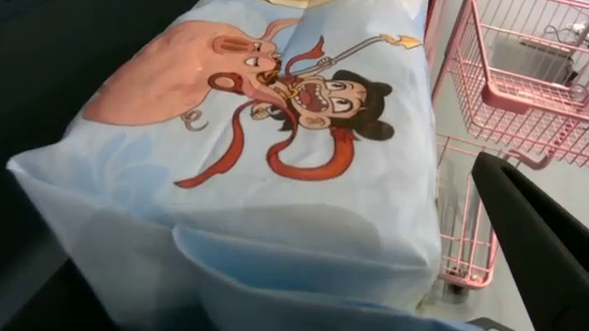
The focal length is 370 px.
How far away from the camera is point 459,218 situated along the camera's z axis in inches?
53.47

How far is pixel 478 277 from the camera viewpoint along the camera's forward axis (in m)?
1.139

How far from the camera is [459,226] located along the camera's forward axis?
1.344 m

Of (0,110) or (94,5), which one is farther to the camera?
(94,5)

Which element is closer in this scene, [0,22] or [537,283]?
[537,283]

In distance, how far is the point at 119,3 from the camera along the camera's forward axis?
32.2 centimetres

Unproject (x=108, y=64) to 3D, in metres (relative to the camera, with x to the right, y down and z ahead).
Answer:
(-0.133, -0.073, 0.270)

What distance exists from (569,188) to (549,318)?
1.713m

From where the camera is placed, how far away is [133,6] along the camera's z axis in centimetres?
32.5

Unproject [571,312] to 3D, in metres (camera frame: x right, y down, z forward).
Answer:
(0.060, 0.032, 0.075)

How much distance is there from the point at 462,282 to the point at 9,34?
1211 millimetres

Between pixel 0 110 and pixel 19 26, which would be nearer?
pixel 0 110

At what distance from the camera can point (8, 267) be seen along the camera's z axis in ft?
0.544

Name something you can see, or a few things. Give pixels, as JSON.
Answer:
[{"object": "pink cart", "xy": [543, 74]}, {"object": "pack", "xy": [275, 162]}]

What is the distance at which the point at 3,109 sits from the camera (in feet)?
0.737

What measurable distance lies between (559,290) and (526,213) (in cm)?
2.0

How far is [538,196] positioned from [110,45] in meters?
0.294

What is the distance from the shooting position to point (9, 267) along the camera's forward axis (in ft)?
0.544
